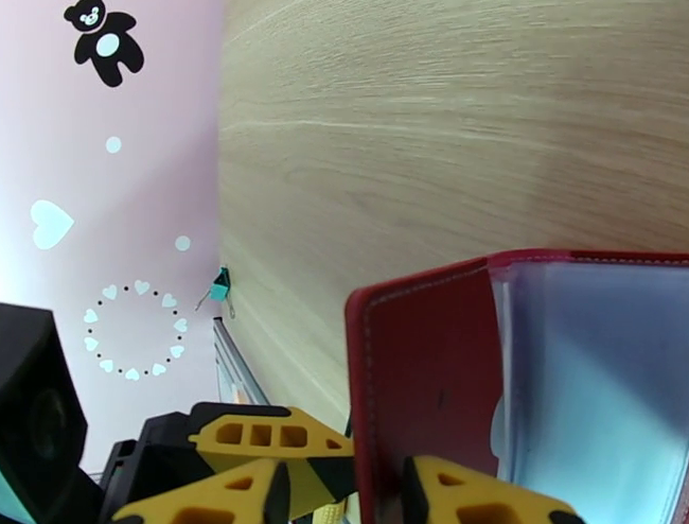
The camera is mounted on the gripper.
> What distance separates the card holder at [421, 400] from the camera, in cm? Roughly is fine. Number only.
10
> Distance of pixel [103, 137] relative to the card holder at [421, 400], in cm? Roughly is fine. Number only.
56
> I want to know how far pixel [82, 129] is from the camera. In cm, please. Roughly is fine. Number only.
49
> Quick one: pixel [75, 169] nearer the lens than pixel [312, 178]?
No
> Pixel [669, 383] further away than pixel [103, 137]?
No
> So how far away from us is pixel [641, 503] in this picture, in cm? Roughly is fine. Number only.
9
